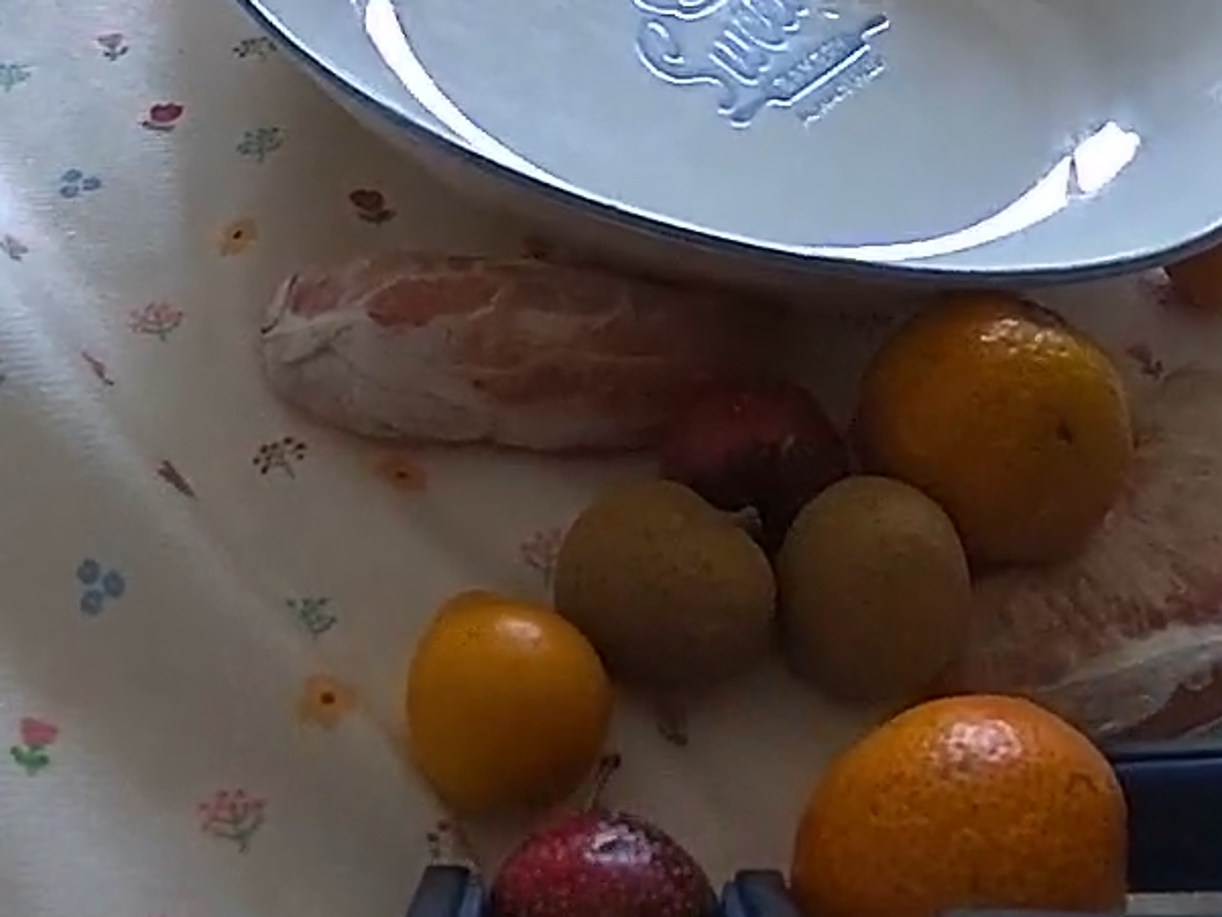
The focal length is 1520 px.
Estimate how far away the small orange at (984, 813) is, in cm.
15.9
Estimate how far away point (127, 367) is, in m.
0.208
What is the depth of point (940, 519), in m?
0.188
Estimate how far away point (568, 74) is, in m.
0.257
